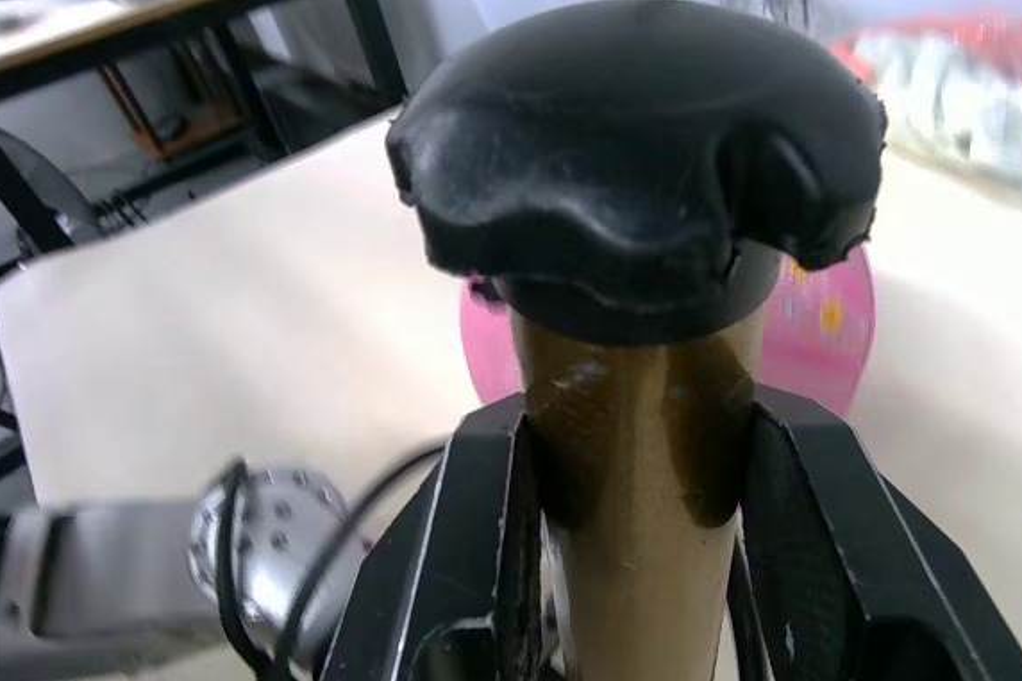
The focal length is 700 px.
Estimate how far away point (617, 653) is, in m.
0.102
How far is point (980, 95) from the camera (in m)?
0.465
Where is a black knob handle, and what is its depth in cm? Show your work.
Position in the image: (611, 156)
Edge pixels: (393, 170), (879, 170)
Size in pixels = 879 - 393 = 486 px
True size ≈ 4.4 cm
Distance from the camera = focal length · true size / size in pixels = 700 · 4.4 / 486 = 6.3 cm
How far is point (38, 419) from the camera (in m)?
0.467
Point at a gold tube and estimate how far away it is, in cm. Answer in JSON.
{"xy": [640, 424], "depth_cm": 7.5}
